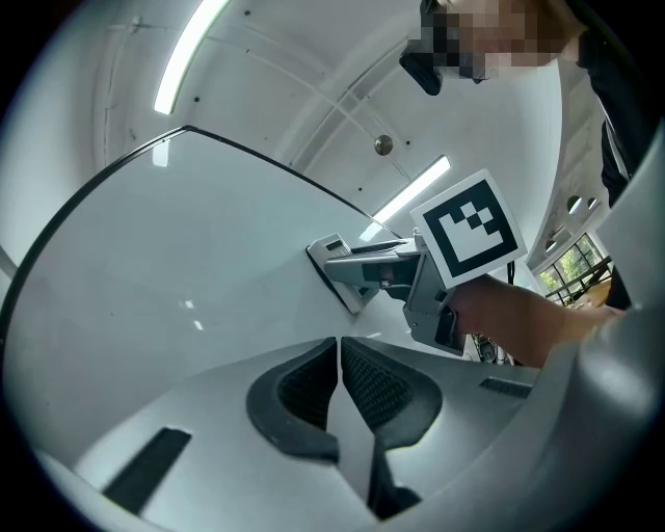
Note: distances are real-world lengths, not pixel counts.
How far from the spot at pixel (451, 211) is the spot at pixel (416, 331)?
124 millimeters
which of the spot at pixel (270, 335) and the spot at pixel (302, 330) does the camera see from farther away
the spot at pixel (302, 330)
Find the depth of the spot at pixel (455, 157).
1973 millimeters
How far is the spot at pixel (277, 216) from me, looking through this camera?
232 millimeters
